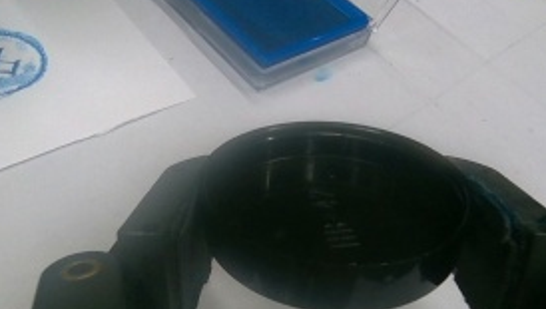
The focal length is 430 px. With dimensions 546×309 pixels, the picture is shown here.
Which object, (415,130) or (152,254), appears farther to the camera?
(415,130)

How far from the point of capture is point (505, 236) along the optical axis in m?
0.070

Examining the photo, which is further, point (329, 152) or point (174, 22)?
point (174, 22)

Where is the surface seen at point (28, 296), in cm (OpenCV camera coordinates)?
(-7.6, 4.4, 13.6)

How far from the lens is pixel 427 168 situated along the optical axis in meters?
0.089

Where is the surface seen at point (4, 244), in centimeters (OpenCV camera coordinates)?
(-8.8, 3.0, 14.5)

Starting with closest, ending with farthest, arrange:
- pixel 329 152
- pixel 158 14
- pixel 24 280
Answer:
pixel 329 152 < pixel 24 280 < pixel 158 14

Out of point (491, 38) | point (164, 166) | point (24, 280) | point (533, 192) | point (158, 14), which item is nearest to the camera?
point (24, 280)

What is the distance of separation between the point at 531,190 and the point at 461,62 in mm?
98

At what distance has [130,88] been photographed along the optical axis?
0.657ft

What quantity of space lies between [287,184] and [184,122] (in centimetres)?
11.3

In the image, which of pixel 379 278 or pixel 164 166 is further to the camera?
pixel 164 166

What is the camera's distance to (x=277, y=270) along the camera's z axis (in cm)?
6.9

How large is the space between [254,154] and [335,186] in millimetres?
19

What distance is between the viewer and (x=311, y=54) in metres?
0.227

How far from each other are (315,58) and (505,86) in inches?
5.06

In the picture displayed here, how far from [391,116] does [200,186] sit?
6.56 inches

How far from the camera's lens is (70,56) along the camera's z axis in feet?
0.671

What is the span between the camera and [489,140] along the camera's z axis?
0.233m

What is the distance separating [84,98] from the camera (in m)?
0.191

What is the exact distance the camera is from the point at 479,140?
23.1 cm

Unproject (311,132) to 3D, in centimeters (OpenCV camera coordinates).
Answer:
(0.9, -0.5, 9.5)

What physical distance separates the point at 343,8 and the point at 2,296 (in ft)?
0.701
